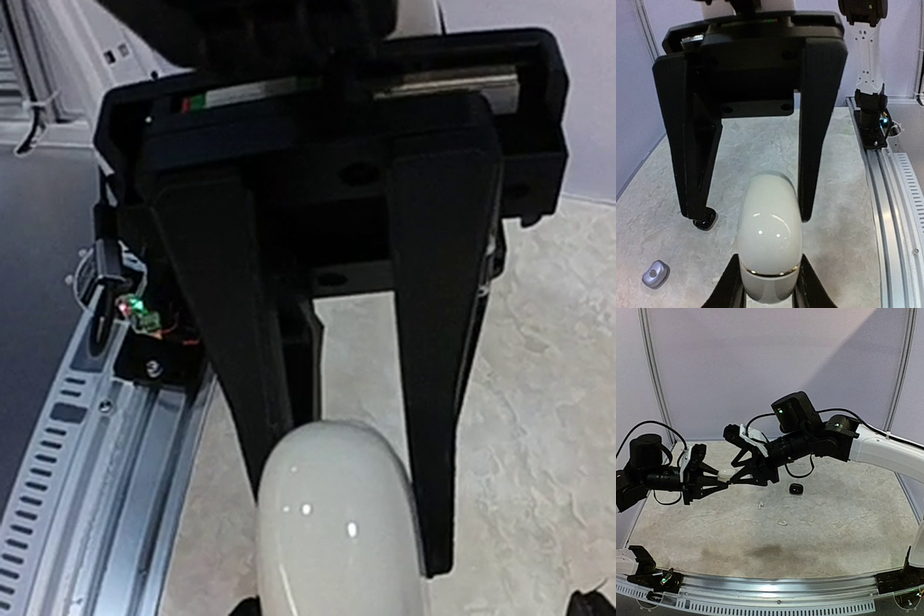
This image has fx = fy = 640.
Prompt: How far away from the viewer does the case located at (346,583) sit (centimetres)? Roughly is fine. Spell it out.
Response: Eight centimetres.

Prompt: Estimate how far the case located at (346,583) lies from point (9,338) in the physical scene. Use centimetres. Roughly is fine. Spell it out.
Response: Forty-nine centimetres.

Prompt: How far is point (432,362) from me, looking through this camera (centimetres)? Roughly is fine. Spell it out.
Response: Eleven centimetres.

Prompt: checking depth order, point (80,219) or point (360,275) nearer the camera?
Response: Point (360,275).

Prompt: For point (519,564) and point (558,261), whose distance to the camera is larger?
Response: Point (558,261).

